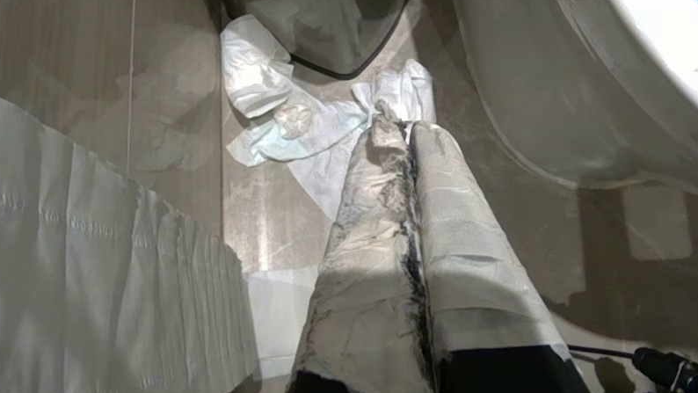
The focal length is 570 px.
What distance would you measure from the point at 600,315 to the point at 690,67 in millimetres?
495

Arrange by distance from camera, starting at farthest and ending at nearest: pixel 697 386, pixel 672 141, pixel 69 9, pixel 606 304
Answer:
pixel 606 304 → pixel 697 386 → pixel 69 9 → pixel 672 141

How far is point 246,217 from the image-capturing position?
70.7cm

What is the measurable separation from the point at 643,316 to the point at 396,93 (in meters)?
0.391

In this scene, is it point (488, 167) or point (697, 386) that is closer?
point (697, 386)

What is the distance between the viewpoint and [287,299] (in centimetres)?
68.0

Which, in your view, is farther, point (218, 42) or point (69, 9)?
point (218, 42)

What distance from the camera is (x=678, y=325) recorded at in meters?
0.663

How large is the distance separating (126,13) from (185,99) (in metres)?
0.144

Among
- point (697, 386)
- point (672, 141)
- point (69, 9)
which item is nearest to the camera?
point (672, 141)

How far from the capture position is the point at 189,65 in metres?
0.619

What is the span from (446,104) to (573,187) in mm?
191

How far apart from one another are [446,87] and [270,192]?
0.878 ft

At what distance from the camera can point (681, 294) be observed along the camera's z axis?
2.203 feet

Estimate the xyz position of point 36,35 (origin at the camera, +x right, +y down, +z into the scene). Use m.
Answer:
(-0.186, -0.096, 0.336)

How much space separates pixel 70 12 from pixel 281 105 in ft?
1.177

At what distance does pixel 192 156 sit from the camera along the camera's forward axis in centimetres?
61.4

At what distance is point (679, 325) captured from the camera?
2.176 feet

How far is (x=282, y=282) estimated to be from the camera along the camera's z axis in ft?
2.249

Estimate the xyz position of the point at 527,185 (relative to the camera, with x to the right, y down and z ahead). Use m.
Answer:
(0.223, -0.013, 0.710)

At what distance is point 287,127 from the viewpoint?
28.22 inches

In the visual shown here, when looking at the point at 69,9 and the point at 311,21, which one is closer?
the point at 69,9

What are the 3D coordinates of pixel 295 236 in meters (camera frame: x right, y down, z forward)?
(-0.064, 0.049, 0.701)
